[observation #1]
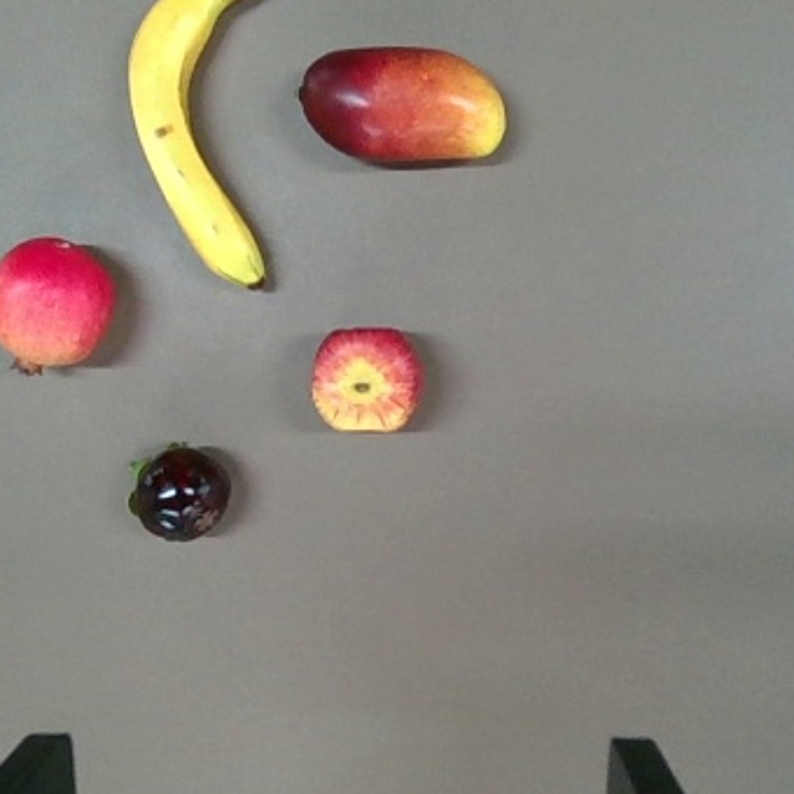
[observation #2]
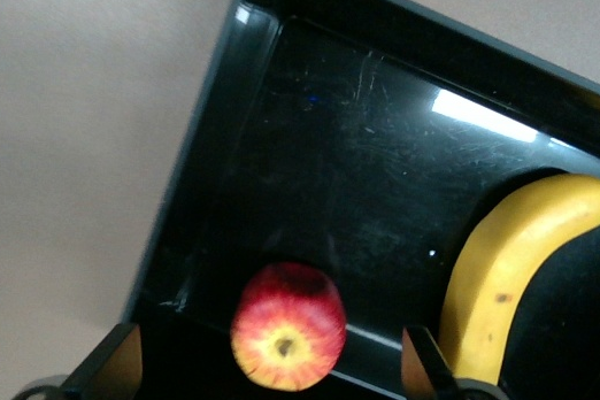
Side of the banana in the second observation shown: right.
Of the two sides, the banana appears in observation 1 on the left.
